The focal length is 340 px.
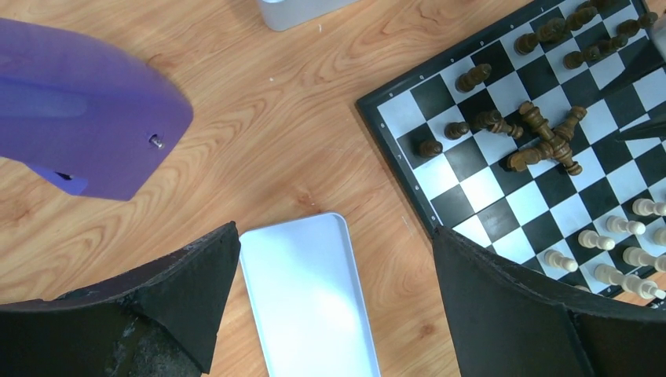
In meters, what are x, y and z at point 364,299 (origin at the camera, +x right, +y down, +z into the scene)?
(0.024, 0.102, 0.321)

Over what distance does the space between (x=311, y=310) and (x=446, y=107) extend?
22.4 centimetres

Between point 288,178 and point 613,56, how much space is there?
322 mm

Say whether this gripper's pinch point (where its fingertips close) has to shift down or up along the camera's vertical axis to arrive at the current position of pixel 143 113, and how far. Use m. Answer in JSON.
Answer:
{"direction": "up", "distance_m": 0.073}

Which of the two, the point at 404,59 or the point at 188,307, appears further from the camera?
the point at 404,59

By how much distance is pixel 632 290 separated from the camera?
0.28m

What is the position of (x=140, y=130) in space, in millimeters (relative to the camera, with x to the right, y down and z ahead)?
(-147, -45, 250)

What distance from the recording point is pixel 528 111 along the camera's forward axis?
11.62 inches

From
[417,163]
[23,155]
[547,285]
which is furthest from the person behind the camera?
[417,163]

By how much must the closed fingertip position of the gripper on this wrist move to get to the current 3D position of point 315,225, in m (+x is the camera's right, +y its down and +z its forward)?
(-0.021, 0.013, 0.166)

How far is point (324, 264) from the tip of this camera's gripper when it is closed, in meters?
0.18

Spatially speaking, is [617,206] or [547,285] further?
[617,206]

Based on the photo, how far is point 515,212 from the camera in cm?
31.2

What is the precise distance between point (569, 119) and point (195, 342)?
33.6 cm

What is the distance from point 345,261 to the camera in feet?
1.05

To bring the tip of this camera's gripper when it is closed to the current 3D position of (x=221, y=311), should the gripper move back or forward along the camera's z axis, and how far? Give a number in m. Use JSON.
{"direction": "back", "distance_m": 0.023}

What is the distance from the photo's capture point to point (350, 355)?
324 millimetres

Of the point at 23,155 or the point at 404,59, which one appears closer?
the point at 23,155

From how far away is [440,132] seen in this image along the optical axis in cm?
30.4

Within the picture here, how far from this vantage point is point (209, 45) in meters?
0.30

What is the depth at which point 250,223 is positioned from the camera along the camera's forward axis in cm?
31.4

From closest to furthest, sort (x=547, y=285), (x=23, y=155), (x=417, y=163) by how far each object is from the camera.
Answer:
(x=547, y=285), (x=23, y=155), (x=417, y=163)

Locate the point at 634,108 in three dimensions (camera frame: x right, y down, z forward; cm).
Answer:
(27.7, -7.8, 31.5)

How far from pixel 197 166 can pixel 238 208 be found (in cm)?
5.3

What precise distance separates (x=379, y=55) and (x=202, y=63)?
0.16 metres

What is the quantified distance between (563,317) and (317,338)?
28.7cm

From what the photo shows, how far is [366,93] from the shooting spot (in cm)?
31.4
